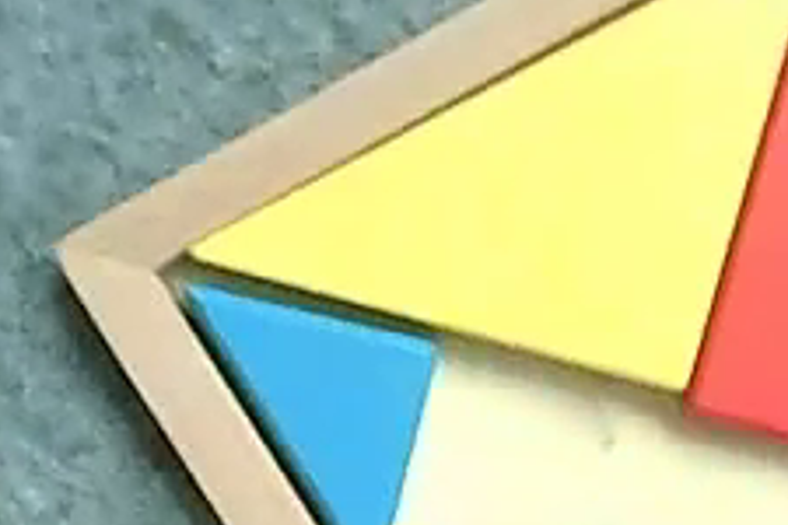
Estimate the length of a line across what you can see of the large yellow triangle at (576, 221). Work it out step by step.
Physical span ≈ 4.7 cm
Edge pixels: (501, 80), (670, 395)
Span in the image = √((670 − 501)² + (395 − 80)²) = 357 px
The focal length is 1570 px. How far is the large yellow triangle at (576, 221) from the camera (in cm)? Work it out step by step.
Distance from the camera = focal length × physical span ÷ span in the image = 1570 × 4.7 ÷ 357 = 20.7 cm
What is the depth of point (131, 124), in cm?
21.2
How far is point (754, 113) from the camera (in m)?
0.212
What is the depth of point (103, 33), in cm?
21.1
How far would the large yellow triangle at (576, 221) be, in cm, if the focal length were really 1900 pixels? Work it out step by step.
Distance from the camera = focal length × physical span ÷ span in the image = 1900 × 4.7 ÷ 357 = 25.0 cm
